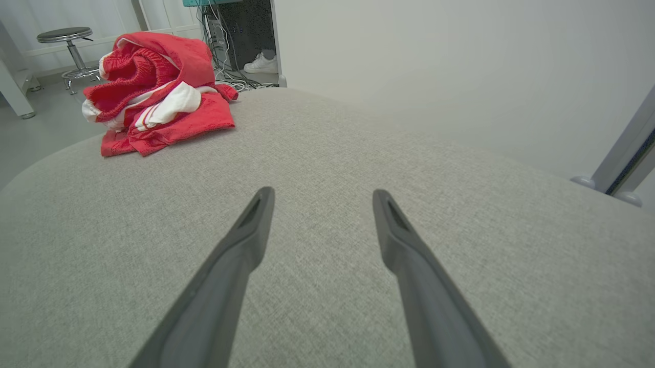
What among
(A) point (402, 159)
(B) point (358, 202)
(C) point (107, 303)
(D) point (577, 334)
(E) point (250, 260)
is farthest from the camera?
(A) point (402, 159)

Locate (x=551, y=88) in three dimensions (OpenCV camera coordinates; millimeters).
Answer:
(399, -162, 425)

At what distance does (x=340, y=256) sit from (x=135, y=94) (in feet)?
1.03

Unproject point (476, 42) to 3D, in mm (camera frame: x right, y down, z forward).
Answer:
(296, -272, 481)

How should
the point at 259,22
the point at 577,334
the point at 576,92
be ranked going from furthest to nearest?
the point at 259,22
the point at 576,92
the point at 577,334

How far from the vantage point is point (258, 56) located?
1.76 m

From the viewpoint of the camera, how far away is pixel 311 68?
85.7cm

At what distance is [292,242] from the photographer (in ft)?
0.59

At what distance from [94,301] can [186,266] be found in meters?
0.06

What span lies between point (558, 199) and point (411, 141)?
159mm

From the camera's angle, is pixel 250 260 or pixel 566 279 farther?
pixel 566 279

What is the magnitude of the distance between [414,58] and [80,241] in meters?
0.66

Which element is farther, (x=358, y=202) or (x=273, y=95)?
(x=273, y=95)

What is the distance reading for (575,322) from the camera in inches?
5.19

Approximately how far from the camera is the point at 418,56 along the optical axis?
57.3cm

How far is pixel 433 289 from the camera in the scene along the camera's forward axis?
0.06 m

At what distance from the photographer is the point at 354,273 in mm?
159

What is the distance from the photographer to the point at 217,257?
72 mm

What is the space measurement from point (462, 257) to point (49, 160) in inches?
18.56

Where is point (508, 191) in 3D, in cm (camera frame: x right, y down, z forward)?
(17.1, 1.1, 22.9)

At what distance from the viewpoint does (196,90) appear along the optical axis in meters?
0.31

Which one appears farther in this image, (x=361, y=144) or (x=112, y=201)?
(x=361, y=144)

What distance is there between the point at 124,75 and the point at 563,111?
2.258ft
